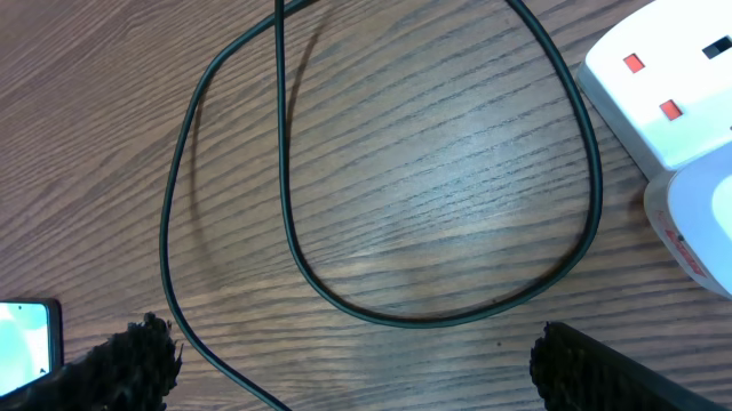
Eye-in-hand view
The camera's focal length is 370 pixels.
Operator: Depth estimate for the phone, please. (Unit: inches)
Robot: 11.7
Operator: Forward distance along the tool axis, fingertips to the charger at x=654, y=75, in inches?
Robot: 2.9
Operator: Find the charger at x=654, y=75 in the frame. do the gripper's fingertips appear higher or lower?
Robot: lower
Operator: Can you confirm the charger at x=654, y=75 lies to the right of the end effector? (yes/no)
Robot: yes
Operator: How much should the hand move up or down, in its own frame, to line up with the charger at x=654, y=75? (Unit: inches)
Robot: up 2.3
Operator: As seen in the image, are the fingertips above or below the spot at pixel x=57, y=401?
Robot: above
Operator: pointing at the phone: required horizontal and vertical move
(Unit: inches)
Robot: left 10.6; down 6.3
